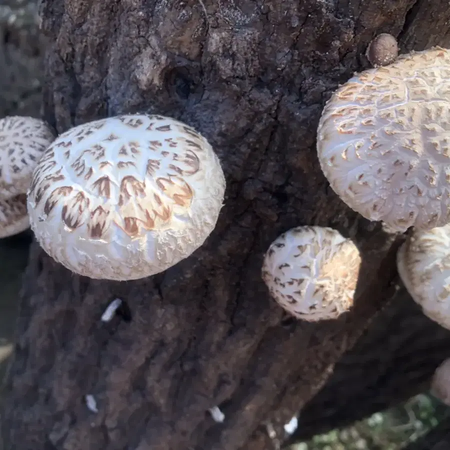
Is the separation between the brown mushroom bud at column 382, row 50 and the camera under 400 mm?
yes
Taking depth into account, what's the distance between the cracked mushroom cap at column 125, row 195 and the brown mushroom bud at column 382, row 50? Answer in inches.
3.8
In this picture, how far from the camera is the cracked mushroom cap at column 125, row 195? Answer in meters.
0.229
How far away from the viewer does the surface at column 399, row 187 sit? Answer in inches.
8.8
